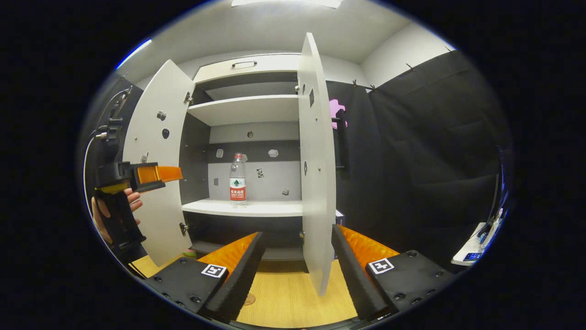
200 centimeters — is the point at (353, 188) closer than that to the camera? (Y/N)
Y

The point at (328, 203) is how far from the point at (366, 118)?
110.5 centimeters

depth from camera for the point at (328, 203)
22.8 centimeters

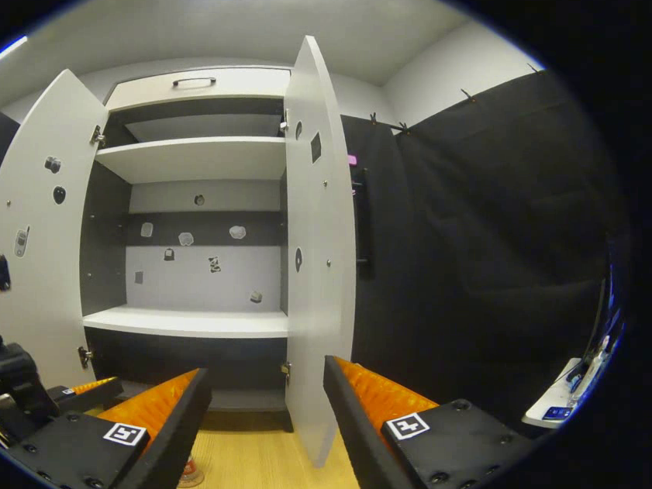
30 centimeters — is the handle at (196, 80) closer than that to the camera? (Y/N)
N

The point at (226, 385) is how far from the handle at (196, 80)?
98.4 centimeters

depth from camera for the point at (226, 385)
54.8 centimeters

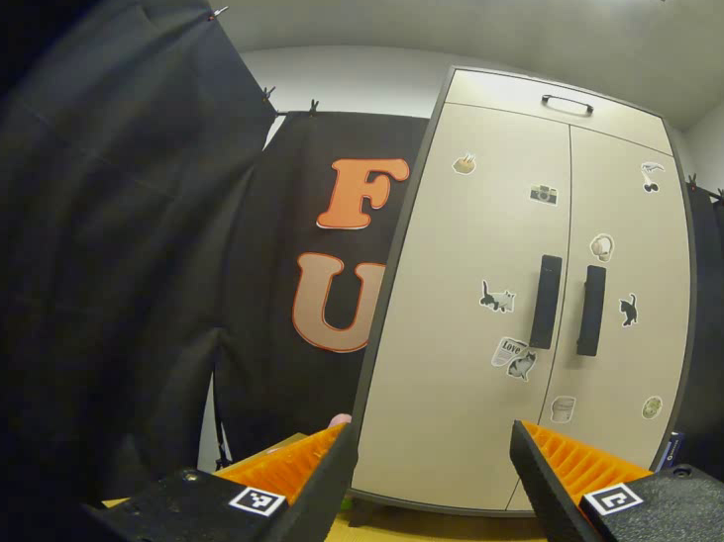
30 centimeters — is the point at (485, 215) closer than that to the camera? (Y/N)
N

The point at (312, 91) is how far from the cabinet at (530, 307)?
129.6 centimeters

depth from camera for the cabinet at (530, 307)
39.3 centimeters

